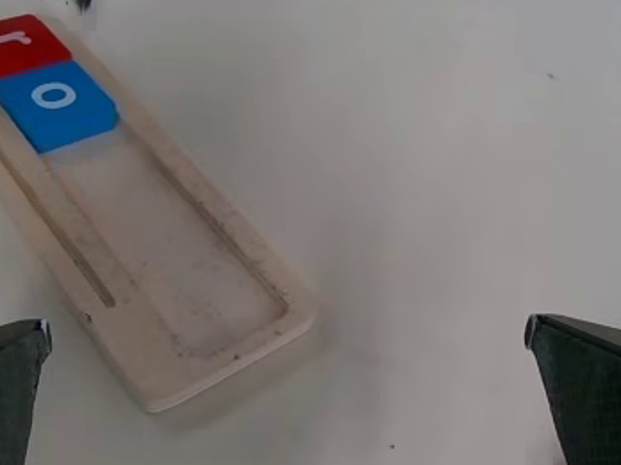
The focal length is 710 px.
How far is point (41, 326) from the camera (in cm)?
10.2
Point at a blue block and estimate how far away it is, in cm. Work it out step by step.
Position in the image: (56, 100)
Opposite edges: (15, 118), (101, 88)
Apparent span = sqrt((101 - 15)^2 + (118 - 88)^2) = 91 px
Physical span ≈ 3.2 cm
Depth = focal length * physical span / apparent span = 710 * 3.2 / 91 = 25.0 cm
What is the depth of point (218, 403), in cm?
19.6
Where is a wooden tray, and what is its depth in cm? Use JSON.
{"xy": [166, 273], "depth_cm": 21.1}
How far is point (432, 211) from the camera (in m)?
0.25
